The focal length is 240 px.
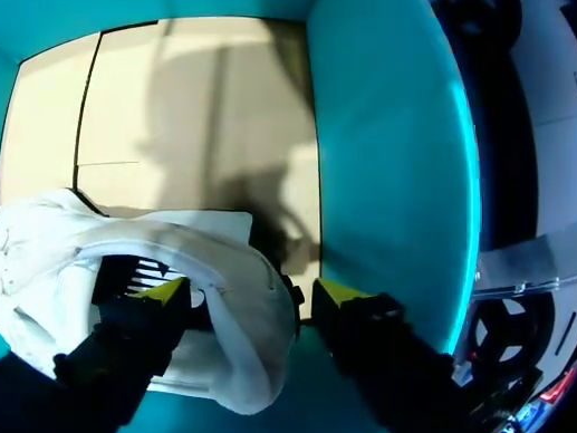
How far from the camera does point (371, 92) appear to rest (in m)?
0.111

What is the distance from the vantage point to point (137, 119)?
5.91 inches

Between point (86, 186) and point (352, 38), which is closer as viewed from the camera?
point (352, 38)

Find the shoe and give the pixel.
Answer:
[37,251]

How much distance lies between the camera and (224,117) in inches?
6.64

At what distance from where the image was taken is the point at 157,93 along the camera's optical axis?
152mm

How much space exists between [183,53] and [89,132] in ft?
0.357

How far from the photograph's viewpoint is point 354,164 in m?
0.138

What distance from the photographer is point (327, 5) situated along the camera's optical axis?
0.424 feet

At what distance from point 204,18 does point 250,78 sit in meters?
0.087

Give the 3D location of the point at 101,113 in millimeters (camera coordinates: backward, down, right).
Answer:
(-139, -86, -158)

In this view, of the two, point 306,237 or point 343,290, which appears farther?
point 306,237

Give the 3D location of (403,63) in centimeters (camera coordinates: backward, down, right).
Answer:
(-8.2, -6.7, 5.5)

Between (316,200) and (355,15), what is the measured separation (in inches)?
5.61

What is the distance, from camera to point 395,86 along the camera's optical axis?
9.1cm

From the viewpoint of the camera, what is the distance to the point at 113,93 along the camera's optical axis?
0.462 feet

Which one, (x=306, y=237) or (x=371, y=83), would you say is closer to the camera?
(x=371, y=83)

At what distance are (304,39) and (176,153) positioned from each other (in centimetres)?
16.1
